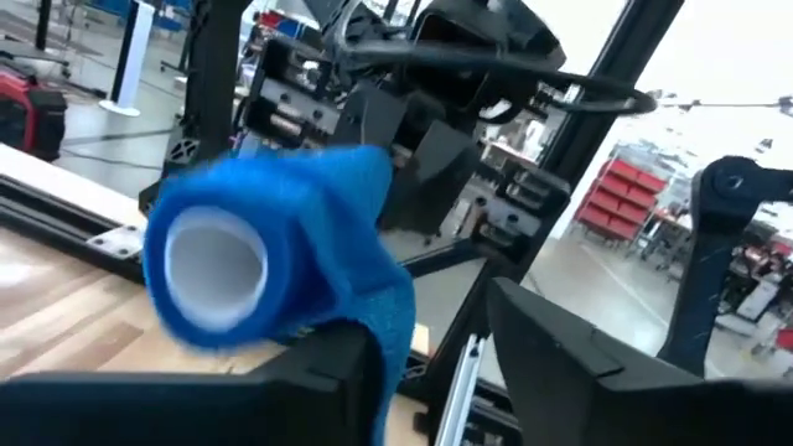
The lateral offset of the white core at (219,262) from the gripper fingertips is 5 centimetres to the left.
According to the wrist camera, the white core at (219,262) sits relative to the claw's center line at 2 centimetres up.
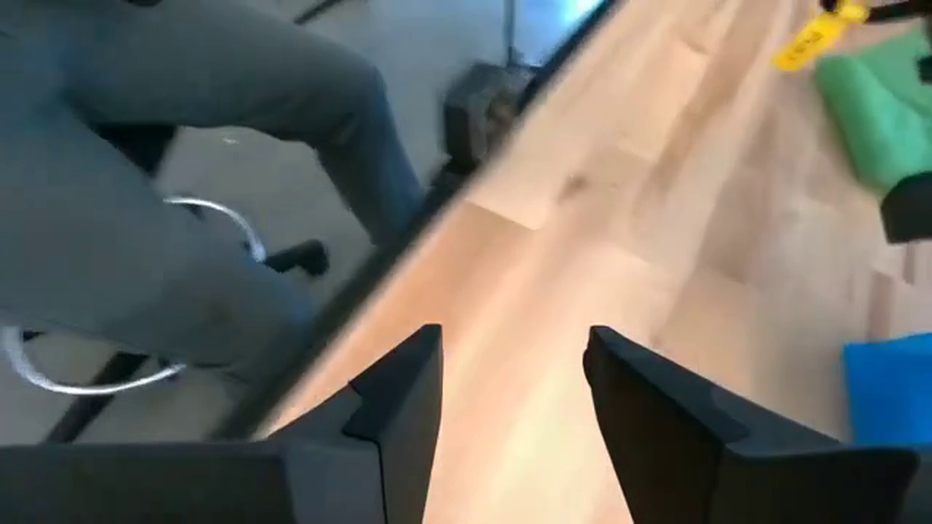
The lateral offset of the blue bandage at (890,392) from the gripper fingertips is 18 centimetres to the right.
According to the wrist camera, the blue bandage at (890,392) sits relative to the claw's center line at 7 centimetres down.
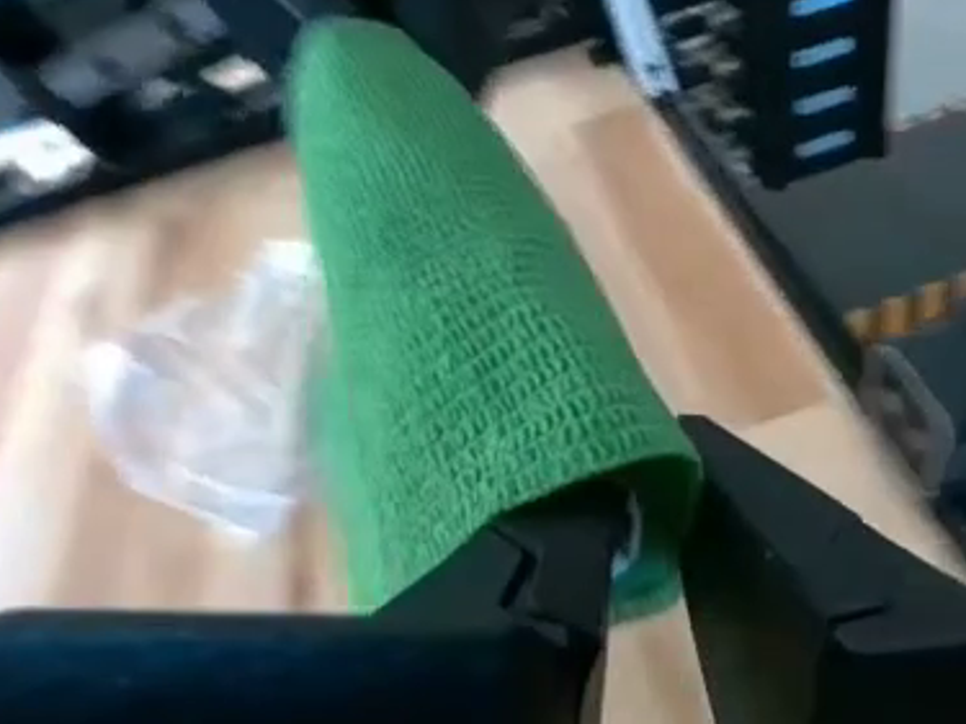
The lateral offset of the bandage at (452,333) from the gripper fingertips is 2 centimetres to the left.
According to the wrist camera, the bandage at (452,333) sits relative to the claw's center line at 2 centimetres up.
